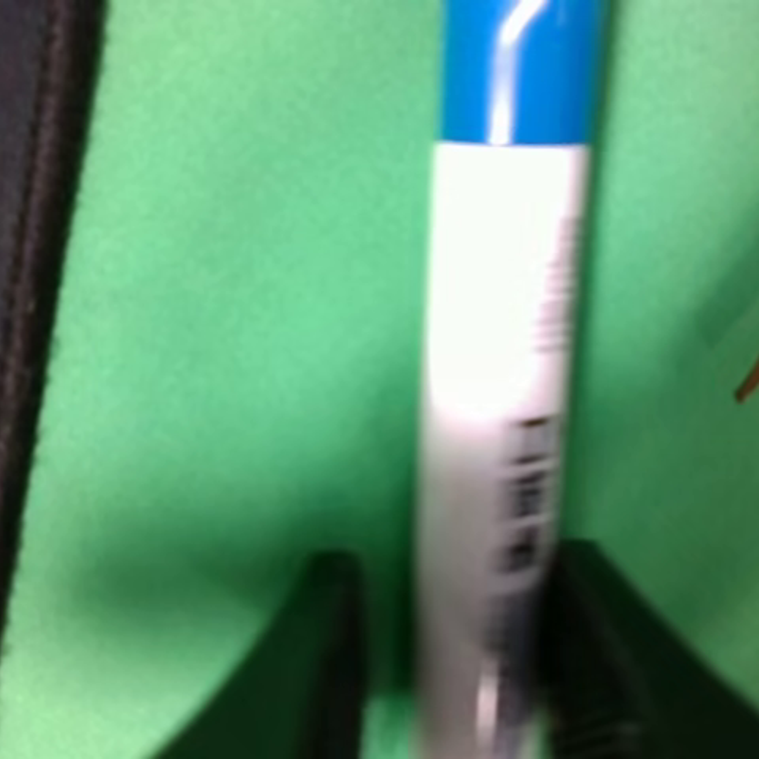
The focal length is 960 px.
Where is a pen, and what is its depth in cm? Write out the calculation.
Pixel: (511, 397)
Edges: (424, 372), (569, 383)
Apparent size = √((569 − 424)² + (383 − 372)²) = 145 px
Real size ≈ 1.5 cm
Depth = focal length × real size ÷ apparent size = 960 × 1.5 ÷ 145 = 9.9 cm
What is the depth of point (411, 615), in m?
0.120
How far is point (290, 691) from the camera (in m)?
0.089
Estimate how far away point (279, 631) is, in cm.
9.9
